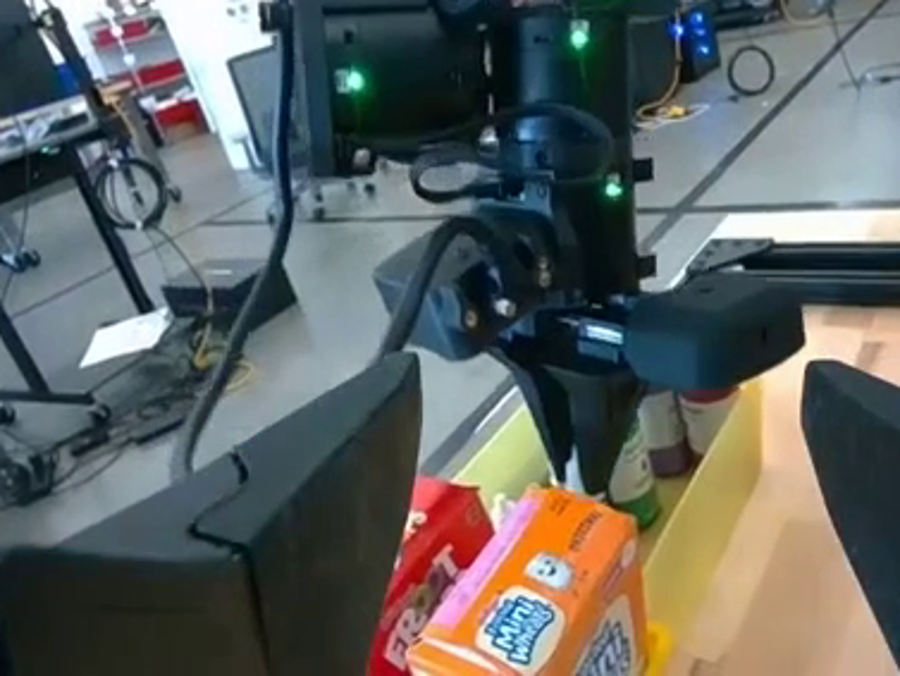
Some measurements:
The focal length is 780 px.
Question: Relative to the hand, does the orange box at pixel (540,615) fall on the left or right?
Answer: Left, judging by the image.

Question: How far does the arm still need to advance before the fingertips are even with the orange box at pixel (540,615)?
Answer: 79mm along the approach axis.

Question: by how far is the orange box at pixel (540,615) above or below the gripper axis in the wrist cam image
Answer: I'd say 120mm down.

